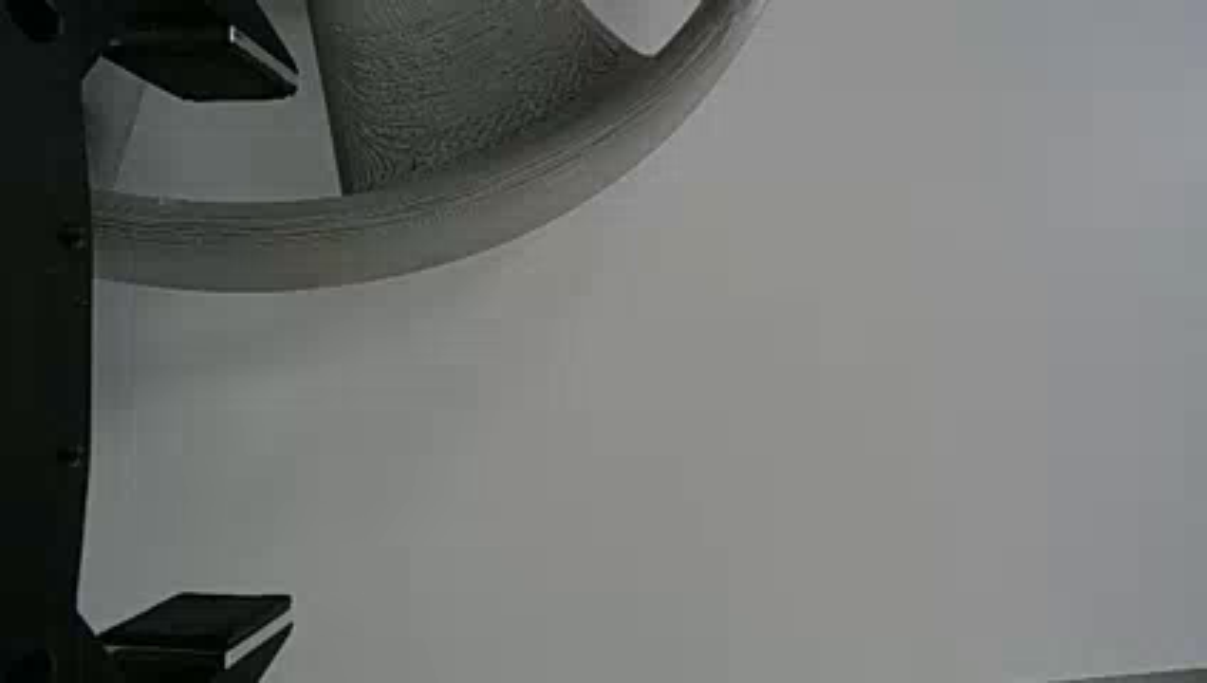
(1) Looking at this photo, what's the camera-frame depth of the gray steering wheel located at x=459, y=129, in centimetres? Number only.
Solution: 15.3
